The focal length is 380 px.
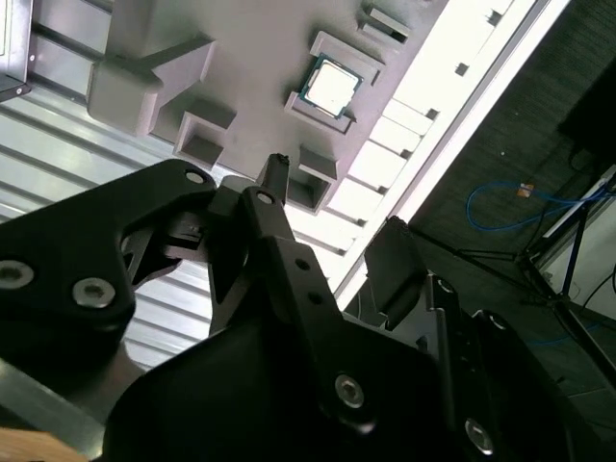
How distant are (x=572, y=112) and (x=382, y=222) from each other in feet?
3.62

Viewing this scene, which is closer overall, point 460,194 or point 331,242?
point 331,242

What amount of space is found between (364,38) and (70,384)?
0.29 metres

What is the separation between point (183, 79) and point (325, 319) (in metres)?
0.23

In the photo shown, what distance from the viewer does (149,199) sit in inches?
3.62

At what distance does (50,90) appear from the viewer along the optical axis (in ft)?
1.04

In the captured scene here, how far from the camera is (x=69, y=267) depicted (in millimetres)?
66

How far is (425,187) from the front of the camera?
35.5 centimetres

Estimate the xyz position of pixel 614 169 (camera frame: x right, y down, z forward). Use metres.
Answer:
(0.794, -0.152, 0.972)

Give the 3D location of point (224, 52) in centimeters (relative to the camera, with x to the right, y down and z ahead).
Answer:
(-6.4, -13.6, 29.2)

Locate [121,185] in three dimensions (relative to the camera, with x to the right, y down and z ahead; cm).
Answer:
(-4.5, -1.1, 9.2)

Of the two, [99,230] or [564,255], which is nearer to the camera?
[99,230]

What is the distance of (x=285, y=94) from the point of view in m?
0.31

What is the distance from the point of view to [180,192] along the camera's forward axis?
10.0cm

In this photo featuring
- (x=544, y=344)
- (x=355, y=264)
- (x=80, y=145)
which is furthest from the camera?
(x=544, y=344)

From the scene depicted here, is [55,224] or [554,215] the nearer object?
[55,224]

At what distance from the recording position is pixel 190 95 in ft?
1.02

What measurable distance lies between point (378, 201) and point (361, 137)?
70 mm

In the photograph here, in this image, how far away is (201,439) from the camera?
0.05 m

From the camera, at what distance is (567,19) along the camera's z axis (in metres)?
1.01

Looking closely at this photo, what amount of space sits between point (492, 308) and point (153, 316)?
1.46 metres

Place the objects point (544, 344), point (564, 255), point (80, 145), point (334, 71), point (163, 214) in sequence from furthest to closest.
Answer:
point (544, 344) > point (564, 255) > point (80, 145) > point (334, 71) > point (163, 214)

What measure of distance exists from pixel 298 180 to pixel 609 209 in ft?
4.04
